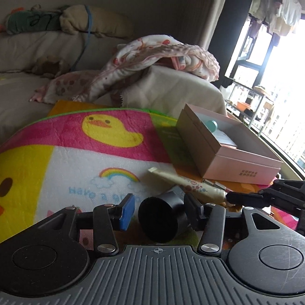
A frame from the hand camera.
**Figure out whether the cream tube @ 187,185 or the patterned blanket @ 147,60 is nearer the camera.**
the cream tube

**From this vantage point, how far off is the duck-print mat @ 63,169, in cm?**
~20.3 centimetres

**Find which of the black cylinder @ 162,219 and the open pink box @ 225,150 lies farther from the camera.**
the open pink box

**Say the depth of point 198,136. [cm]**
~32.4 centimetres

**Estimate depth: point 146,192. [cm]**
~22.3 centimetres

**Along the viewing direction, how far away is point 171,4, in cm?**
~85.0 centimetres

